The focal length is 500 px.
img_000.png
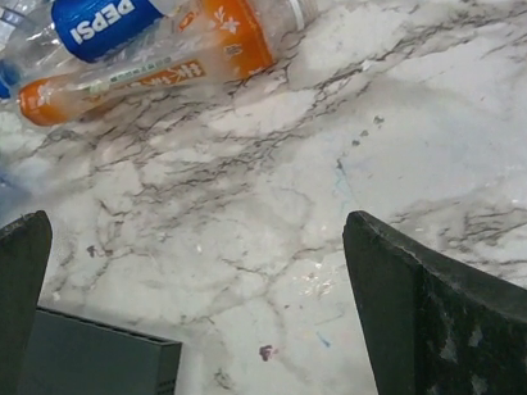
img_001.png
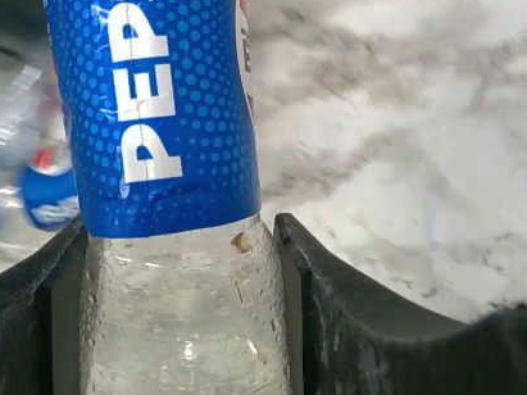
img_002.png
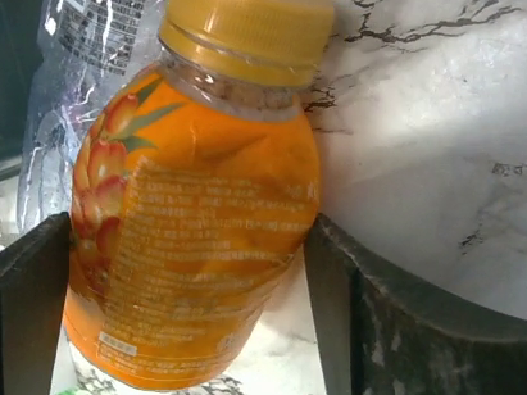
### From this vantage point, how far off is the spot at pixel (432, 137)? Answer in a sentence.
Its depth is about 4.9 inches.

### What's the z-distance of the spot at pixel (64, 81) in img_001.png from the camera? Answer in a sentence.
It's roughly 4.3 inches from the lens.

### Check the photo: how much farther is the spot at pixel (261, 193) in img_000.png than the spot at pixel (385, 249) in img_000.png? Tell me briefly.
Just about 8.3 inches.

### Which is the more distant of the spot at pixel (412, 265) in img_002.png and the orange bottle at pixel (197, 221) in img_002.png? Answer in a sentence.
The spot at pixel (412, 265) in img_002.png is deeper.

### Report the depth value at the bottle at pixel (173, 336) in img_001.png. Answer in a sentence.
The bottle at pixel (173, 336) in img_001.png sits about 4.4 inches away.

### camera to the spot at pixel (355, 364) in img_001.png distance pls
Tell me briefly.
Roughly 3.0 inches.

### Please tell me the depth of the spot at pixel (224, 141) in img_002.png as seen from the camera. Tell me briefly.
4.3 inches, roughly.

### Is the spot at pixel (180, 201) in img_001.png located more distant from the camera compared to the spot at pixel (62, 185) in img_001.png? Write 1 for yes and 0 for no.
0

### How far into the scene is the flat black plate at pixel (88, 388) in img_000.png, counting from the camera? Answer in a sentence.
The camera is 12.7 inches from the flat black plate at pixel (88, 388) in img_000.png.

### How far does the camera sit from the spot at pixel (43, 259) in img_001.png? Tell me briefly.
Looks like 4.1 inches.

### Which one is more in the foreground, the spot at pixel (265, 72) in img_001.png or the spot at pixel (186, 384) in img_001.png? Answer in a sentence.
The spot at pixel (186, 384) in img_001.png is closer.

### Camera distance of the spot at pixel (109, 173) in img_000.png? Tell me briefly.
Roughly 14.8 inches.

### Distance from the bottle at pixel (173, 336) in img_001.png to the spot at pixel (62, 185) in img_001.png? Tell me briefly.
Roughly 8.6 inches in a straight line.

